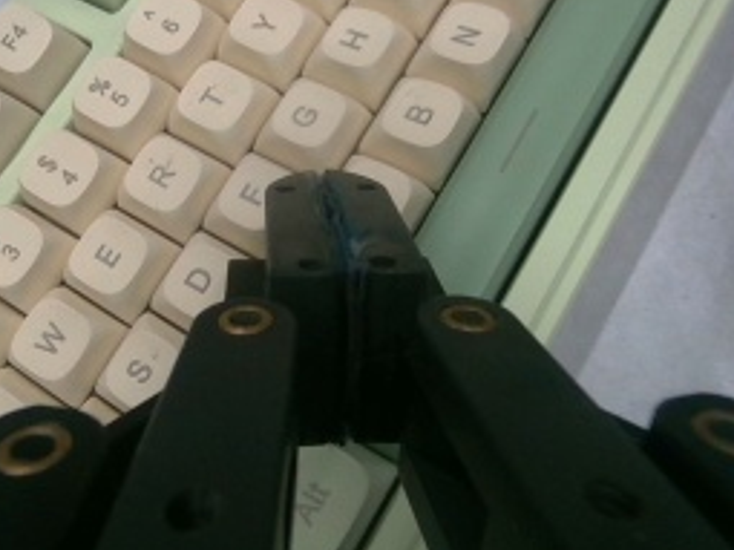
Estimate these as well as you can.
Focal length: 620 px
**Question:** Taking 30 cm as the threshold, is the point at (x=631, y=231) beyond it from the camera? Yes or no?
**Answer:** No

**Question:** Do you think the point at (x=234, y=416) or the point at (x=487, y=185) is closer to the camera? Tell me briefly.
**Answer:** the point at (x=234, y=416)

**Question:** Range to the point at (x=611, y=217) (cm)? Tell me briefly.
**Answer:** It's roughly 11.9 cm from the lens.

